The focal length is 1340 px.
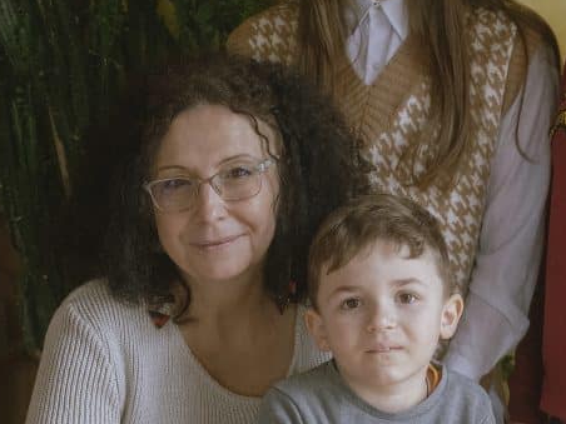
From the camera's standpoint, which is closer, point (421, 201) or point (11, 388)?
point (421, 201)

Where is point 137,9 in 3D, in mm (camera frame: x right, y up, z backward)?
(-297, 415, -2805)

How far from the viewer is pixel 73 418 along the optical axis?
1.66 metres

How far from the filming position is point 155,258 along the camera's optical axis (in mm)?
1797

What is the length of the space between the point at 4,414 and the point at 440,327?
6.03 feet

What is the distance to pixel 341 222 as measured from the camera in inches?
61.1

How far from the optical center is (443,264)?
61.2 inches

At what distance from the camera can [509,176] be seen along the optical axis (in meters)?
1.99

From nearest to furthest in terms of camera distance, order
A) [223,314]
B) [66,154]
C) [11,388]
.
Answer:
[223,314] → [66,154] → [11,388]

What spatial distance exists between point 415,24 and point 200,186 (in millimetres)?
527

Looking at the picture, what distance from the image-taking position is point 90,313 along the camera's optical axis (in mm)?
1742

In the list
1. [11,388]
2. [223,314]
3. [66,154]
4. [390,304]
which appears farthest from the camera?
[11,388]

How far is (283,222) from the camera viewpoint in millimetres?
1754

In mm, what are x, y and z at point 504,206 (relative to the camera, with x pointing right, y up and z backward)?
(329, 8, -1984)

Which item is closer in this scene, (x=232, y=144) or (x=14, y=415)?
(x=232, y=144)

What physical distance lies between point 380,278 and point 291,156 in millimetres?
303

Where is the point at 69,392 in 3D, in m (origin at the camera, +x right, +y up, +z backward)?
(-0.26, -0.22, -1.68)

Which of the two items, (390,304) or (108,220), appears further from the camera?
(108,220)

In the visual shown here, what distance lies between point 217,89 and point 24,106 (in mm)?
1066

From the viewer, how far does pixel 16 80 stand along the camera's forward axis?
2.74 meters

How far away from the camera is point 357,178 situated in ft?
6.02

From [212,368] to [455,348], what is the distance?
399 mm

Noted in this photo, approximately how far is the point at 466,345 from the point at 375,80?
43cm
